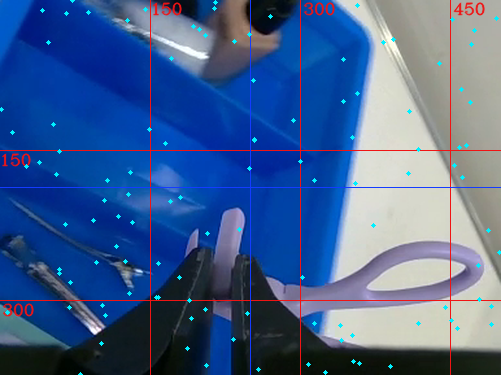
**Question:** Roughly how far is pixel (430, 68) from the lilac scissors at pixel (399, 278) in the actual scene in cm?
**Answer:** Looks like 24.6cm.

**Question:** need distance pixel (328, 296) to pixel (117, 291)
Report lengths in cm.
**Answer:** Around 15.4cm, point to point.

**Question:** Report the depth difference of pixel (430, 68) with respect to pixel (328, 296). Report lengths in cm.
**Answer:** Around 38.6cm deeper.

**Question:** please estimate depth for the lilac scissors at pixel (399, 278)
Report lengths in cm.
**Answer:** Roughly 43.2cm from the viewpoint.

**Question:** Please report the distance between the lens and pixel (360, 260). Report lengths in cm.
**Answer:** It's 42.0cm away.

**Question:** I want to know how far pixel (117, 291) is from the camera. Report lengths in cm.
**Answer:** Looks like 28.1cm.

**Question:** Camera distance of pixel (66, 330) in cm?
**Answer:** Somewhere near 26.0cm.

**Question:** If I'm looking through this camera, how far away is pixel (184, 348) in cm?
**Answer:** Depth: 7.9cm.

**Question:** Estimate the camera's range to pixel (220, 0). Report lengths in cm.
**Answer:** Roughly 32.6cm from the viewpoint.

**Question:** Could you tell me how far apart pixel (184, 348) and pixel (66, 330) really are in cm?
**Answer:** Somewhere around 20.6cm.

